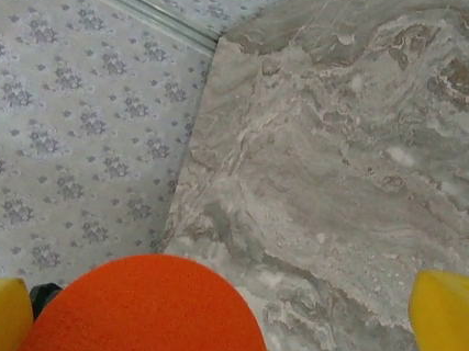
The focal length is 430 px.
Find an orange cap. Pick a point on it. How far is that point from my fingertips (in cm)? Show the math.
Where the fingertips would meet: at (220, 295), depth ≈ 9.3 cm
Orange cap: at (154, 325), depth ≈ 8.9 cm
Forward = object depth − fingertip depth = 8.9 − 9.3 = -0.4 cm
Right of the fingertips ≈ -1.4 cm
Down from the fingertips ≈ 0.5 cm
Straight-line distance = √(forward² + right² + down²) = √((-0.4)² + (-1.4)² + 0.5²) = 1.5 cm
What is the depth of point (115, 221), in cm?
75.6
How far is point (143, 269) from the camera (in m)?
0.10
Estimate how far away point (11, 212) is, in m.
0.67
